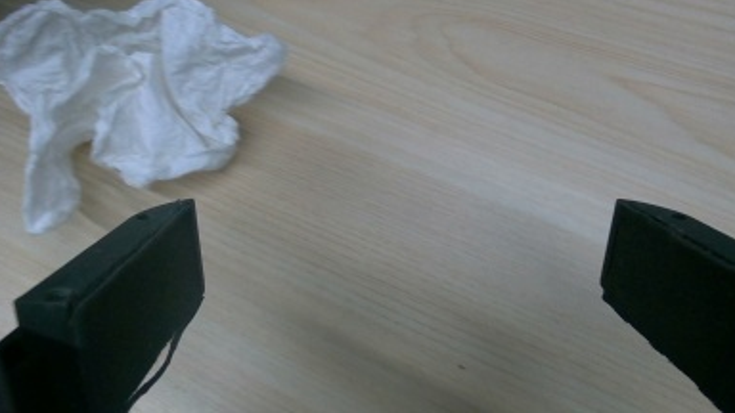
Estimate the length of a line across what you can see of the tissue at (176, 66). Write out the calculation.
Actual size ≈ 8.0 cm
Endpoints: (29, 120), (263, 35)
Size in pixels = √((263 - 29)² + (120 - 35)²) = 249 px
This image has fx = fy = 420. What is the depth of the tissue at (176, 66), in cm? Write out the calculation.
Distance = focal length · actual size / size in pixels = 420 · 8.0 / 249 = 13.5 cm
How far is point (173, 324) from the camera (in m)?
0.073
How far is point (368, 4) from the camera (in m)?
0.182
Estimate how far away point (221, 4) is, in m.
0.186
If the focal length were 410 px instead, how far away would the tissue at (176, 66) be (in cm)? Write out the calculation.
Distance = focal length · actual size / size in pixels = 410 · 8.0 / 249 = 13.2 cm
